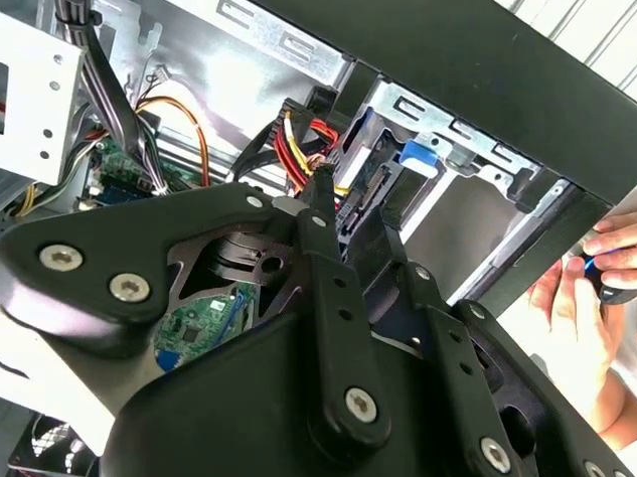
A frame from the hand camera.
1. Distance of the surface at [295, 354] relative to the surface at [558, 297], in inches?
approximately 15.8 in
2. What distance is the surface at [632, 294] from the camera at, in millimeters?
approximately 376 mm
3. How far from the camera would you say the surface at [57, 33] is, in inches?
approximately 6.1 in
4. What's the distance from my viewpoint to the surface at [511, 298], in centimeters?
approximately 20.0 cm
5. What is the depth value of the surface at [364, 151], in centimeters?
approximately 18.1 cm
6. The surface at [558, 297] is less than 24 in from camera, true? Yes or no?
yes
